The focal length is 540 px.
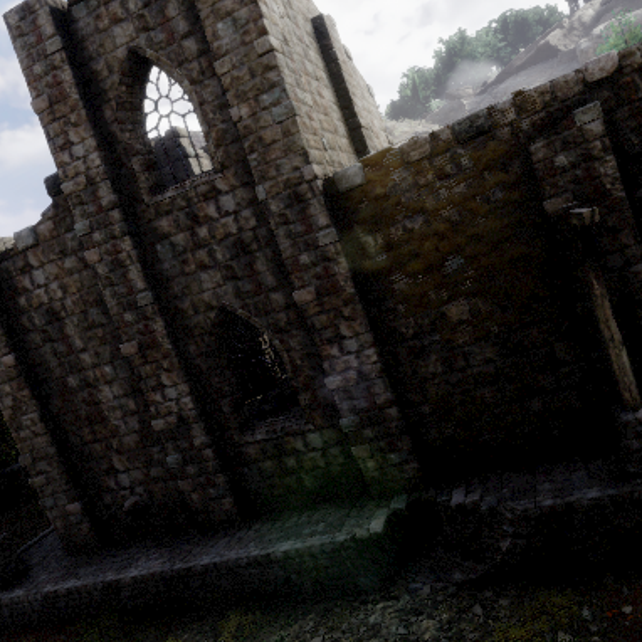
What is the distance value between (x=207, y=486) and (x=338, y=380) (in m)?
4.51

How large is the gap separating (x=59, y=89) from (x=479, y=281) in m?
10.3

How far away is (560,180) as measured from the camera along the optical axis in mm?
9406

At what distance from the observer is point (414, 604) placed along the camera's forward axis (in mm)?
9882

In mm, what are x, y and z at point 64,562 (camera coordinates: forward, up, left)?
(15445, -6578, 6985)

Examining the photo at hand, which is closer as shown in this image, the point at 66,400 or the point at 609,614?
the point at 609,614

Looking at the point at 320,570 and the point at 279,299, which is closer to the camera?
the point at 320,570

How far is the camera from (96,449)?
584 inches

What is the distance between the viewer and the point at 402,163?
1057 cm

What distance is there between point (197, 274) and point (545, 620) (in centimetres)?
955

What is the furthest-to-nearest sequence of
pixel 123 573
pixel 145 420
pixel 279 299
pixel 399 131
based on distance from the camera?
pixel 399 131 → pixel 145 420 → pixel 123 573 → pixel 279 299

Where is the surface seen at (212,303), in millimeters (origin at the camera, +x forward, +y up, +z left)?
(12593, 441, 2468)

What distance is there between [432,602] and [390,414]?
3573mm

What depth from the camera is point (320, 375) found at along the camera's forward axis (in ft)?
39.8

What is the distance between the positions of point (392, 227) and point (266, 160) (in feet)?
9.74

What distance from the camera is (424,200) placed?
10582 mm

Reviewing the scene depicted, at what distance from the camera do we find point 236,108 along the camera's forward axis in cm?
1112

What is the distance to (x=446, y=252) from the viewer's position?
10.7m

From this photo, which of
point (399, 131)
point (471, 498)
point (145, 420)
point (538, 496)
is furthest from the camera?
point (399, 131)

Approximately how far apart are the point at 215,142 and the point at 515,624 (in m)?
10.8

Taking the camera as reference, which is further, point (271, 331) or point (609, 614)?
point (271, 331)

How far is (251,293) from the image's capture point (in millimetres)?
12229

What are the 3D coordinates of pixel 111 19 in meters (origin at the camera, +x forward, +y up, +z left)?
(12.05, 6.71, 4.60)
